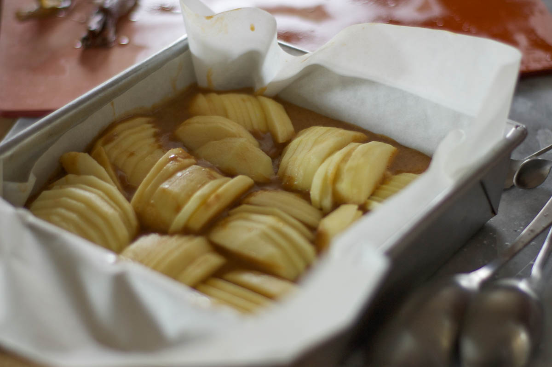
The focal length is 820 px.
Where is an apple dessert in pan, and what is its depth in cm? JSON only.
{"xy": [227, 190], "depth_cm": 49.5}
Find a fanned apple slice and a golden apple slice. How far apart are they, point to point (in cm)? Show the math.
Fanned apple slice: at (176, 256), depth ≈ 45.1 cm
Golden apple slice: at (252, 247), depth ≈ 45.6 cm
Gap across the image ≈ 4.2 cm
Depth gap = 45.6 - 45.1 = 0.5 cm
Straight-line distance = √(gap across the image² + depth gap²) = √(4.2² + 0.5²) = 4.2 cm
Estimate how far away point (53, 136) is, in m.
0.523
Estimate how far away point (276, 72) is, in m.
0.595
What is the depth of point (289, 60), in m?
0.592
